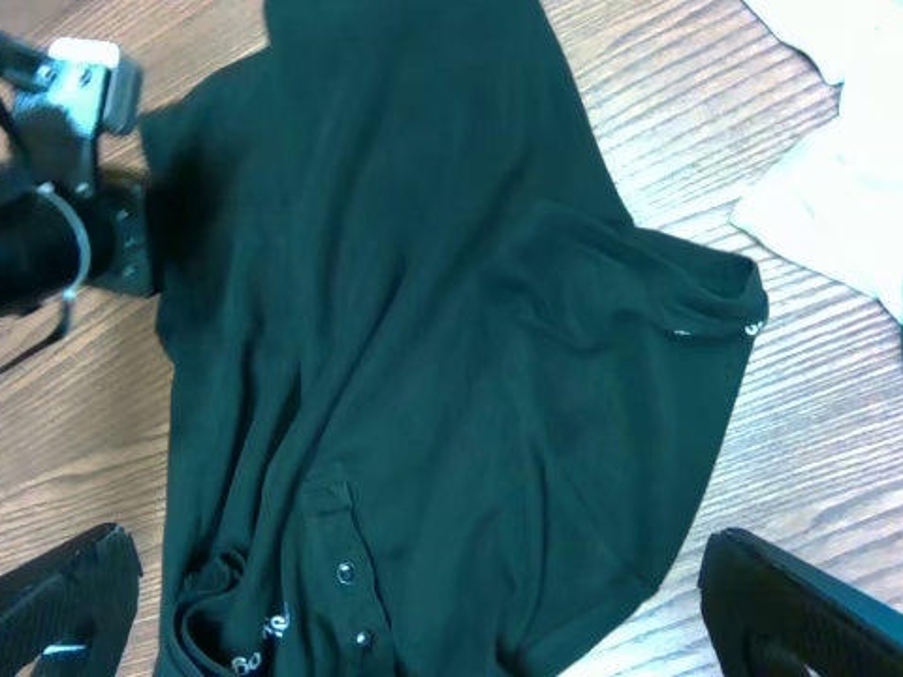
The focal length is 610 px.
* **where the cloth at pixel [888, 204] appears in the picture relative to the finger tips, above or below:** above
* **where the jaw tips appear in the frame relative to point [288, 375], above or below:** below
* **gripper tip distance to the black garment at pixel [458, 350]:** 24.7 cm
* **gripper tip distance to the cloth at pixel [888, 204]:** 32.5 cm
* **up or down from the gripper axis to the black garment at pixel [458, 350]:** down
